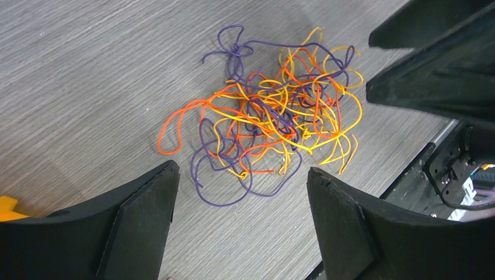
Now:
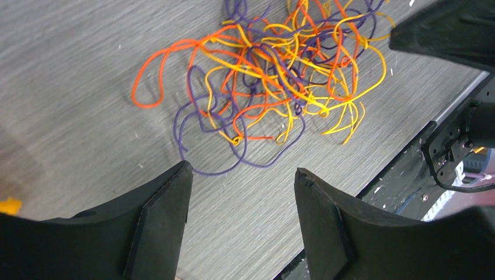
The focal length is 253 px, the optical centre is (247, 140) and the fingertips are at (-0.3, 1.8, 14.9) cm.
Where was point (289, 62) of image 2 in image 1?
[282, 107]
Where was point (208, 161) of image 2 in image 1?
[221, 194]
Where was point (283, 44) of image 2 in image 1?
[276, 94]
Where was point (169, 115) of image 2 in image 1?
[187, 159]
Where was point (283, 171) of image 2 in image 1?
[287, 199]
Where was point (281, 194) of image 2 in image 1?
[287, 219]
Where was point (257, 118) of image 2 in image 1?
[260, 155]
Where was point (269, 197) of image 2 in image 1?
[276, 222]
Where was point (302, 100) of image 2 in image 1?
[297, 137]
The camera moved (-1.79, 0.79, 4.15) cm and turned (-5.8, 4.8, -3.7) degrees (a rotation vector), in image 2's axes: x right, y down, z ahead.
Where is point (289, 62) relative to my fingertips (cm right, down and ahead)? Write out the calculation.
Same point in image 1: (282, 107)
Lens distortion: small
Corrected for the turn = (282, 107) rotated by (5.8, -4.8, 3.7) degrees = (264, 83)
Shift in x = 264 - 289 = -25 px
Pixels from centre = 264 - 247 = 17 px
Depth = (focal length * move right - pixels from centre * move ahead) / shift = (253 * (-1.79) - 17 * 4.15) / (-25) = (-452.87 - 70.55) / (-25) = -523.42 / (-25) = 20.9 cm
Right of the camera = (x - centre x) * depth / focal length = (289 - 247) * 20.9 / 253 = 3.5 cm
Down from the camera = (y - centre y) * depth / focal length = (62 - 140) * 20.9 / 253 = -6.4 cm
Offset = (right, down, depth) - fingertips = (3.5, -6.4, 20.9) - (-0.3, 1.8, 14.9) = (3.8, -8.2, 6.0) cm
Between the fingers? no
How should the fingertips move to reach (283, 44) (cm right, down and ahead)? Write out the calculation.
Same point in image 1: (276, 94)
Lens distortion: small
Corrected for the turn = (276, 94) rotated by (5.8, -4.8, 3.7) degrees = (259, 69)
Shift in y = 69 - 44 = 25 px
Pixels from centre = 69 - 140 = -71 px
Depth = (focal length * move down - pixels from centre * move ahead) / shift = (253 * 0.79 - (-71) * 4.15) / 25 = (199.87 - (-294.65)) / 25 = 494.52 / 25 = 19.8 cm
Right of the camera = (x - centre x) * depth / focal length = (283 - 247) * 19.8 / 253 = 2.8 cm
Down from the camera = (y - centre y) * depth / focal length = (44 - 140) * 19.8 / 253 = -7.5 cm
Offset = (right, down, depth) - fingertips = (2.8, -7.5, 19.8) - (-0.3, 1.8, 14.9) = (3.1, -9.3, 4.9) cm
Between the fingers? no
